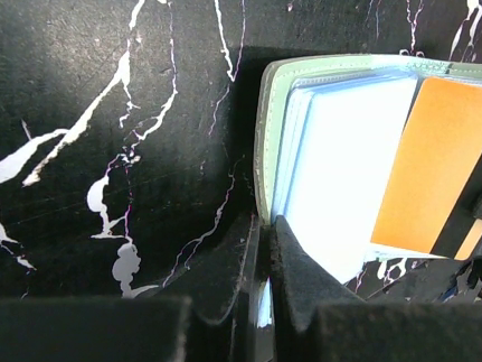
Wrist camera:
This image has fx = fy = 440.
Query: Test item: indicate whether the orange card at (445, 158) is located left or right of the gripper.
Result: Right.
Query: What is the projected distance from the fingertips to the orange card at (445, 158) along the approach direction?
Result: 39 mm.
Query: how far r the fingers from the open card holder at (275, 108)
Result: 43 mm.
